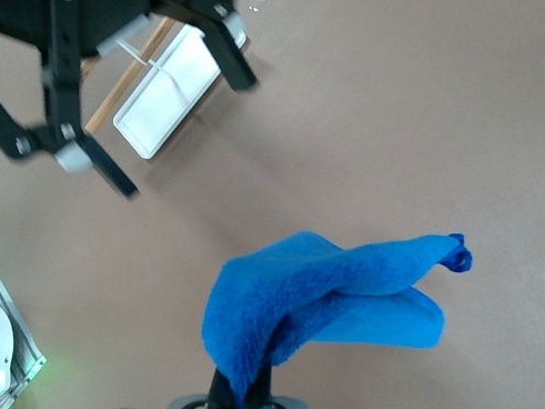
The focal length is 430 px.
**Question:** What's the range from the camera to pixel (441, 99), in cm? Spell it out.
**Answer:** Fifty centimetres.

**Question:** camera to pixel (524, 87) distance pls
Give it in cm. Spell it out.
**Answer:** Forty-seven centimetres.

**Question:** Find the distance between the towel at pixel (334, 299) and the camera. Give it in cm. Spell it out.
**Answer:** Fifteen centimetres.

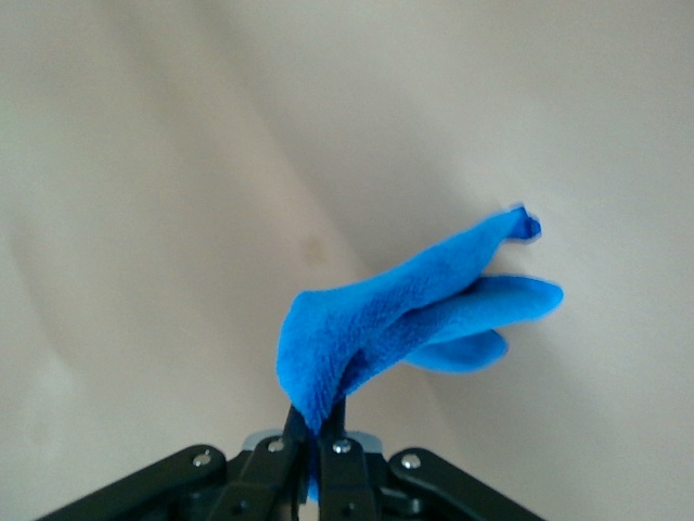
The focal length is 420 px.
**Question:** What's the range from the camera to the towel at pixel (407, 320), in cm? Spell it out.
**Answer:** Seventeen centimetres.

**Question:** camera to pixel (188, 443) distance pls
Give it in cm. Spell it out.
**Answer:** Fifty-one centimetres.

**Question:** Find the distance between pixel (677, 132) and the camera. Give it in cm. Spell it out.
**Answer:** Thirty-four centimetres.

